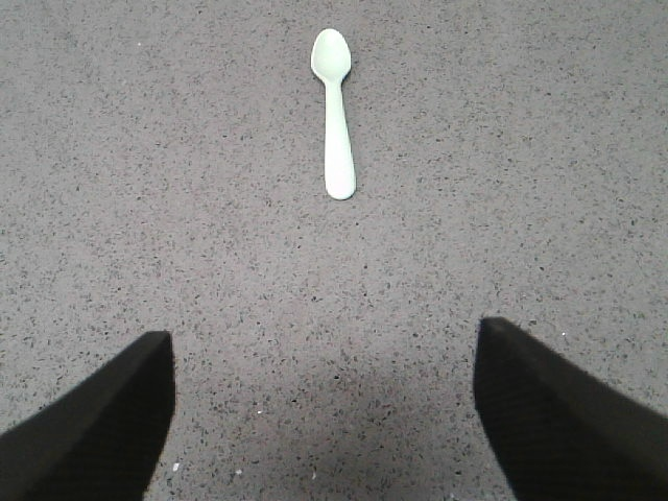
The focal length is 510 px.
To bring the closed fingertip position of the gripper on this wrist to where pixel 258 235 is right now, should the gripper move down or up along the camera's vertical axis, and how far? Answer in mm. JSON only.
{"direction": "up", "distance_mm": 25}

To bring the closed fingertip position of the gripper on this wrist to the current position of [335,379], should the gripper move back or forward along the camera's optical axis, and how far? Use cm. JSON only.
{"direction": "forward", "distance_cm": 19.5}

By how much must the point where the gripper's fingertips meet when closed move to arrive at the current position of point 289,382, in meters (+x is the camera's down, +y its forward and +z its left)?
(0.064, 0.195, 0.020)

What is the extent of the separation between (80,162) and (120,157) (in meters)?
0.031

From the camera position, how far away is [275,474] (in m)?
0.292

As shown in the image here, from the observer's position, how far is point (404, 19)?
456 millimetres

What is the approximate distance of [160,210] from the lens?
0.378m

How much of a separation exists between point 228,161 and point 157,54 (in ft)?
0.446

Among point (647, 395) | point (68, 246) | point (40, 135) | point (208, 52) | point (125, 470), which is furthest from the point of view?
point (208, 52)

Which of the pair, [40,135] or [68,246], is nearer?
[68,246]

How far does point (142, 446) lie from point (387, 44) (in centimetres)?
40.5

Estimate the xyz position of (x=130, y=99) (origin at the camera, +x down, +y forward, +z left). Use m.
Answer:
(-0.107, 0.429, 0.159)

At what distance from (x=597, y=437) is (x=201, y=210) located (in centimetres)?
32.8

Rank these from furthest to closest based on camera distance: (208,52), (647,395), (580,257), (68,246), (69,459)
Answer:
1. (208,52)
2. (68,246)
3. (580,257)
4. (647,395)
5. (69,459)

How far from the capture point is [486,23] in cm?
44.8

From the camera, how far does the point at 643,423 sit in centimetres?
7.9

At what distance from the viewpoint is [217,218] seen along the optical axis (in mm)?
372

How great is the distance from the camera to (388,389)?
309 mm

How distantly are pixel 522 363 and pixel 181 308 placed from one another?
276mm

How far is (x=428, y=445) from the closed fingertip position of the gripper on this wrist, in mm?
206

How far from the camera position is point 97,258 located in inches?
14.27

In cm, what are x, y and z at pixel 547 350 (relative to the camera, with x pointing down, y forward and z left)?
(2.4, 10.4, -4.5)

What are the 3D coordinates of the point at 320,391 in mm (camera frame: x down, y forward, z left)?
(99, 312, 1)

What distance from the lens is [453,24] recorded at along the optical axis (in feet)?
1.474

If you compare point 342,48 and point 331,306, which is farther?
point 342,48

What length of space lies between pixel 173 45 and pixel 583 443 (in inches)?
17.98

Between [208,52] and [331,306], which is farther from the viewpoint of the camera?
[208,52]
